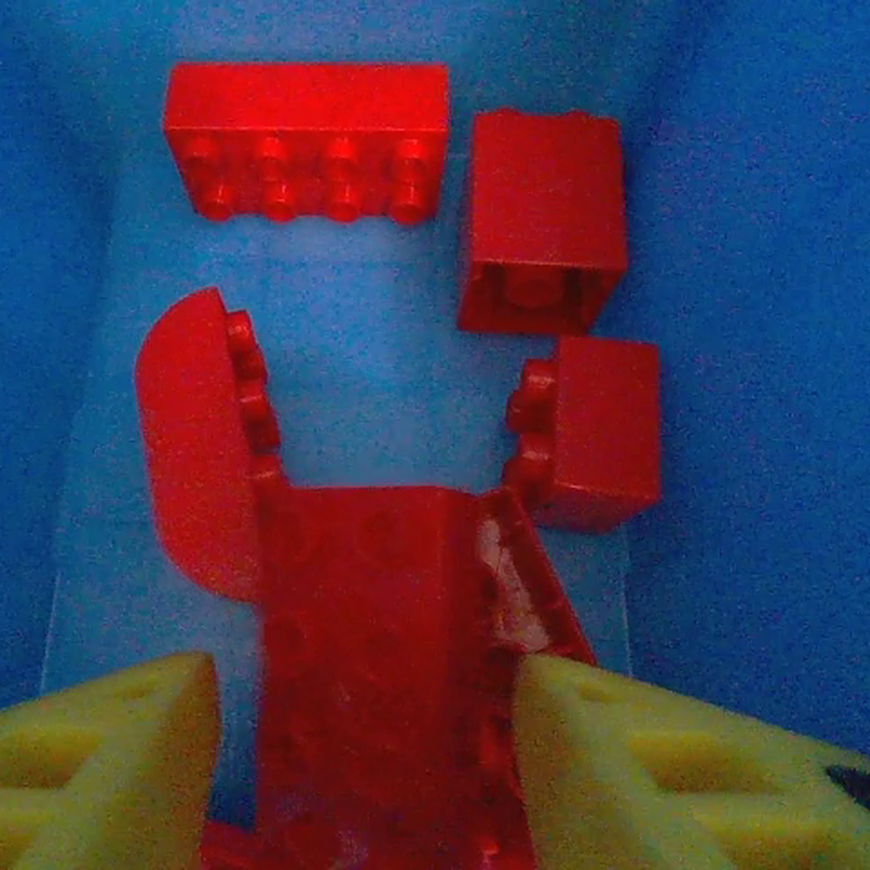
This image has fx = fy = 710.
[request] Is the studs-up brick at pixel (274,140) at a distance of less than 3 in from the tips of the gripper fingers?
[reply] nope
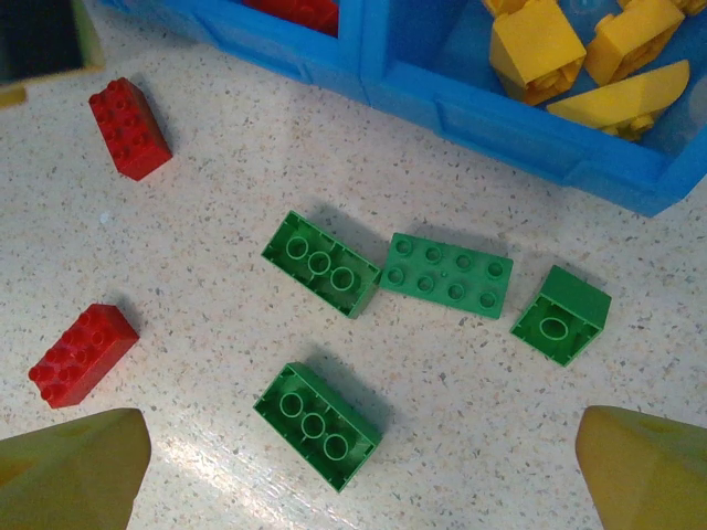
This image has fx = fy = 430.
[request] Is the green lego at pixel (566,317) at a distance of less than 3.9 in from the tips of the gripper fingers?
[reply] nope
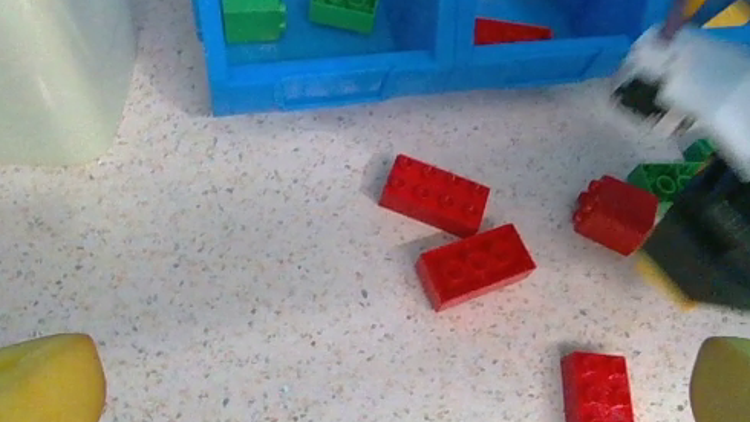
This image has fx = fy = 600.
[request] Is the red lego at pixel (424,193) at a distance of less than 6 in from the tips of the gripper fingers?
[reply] nope
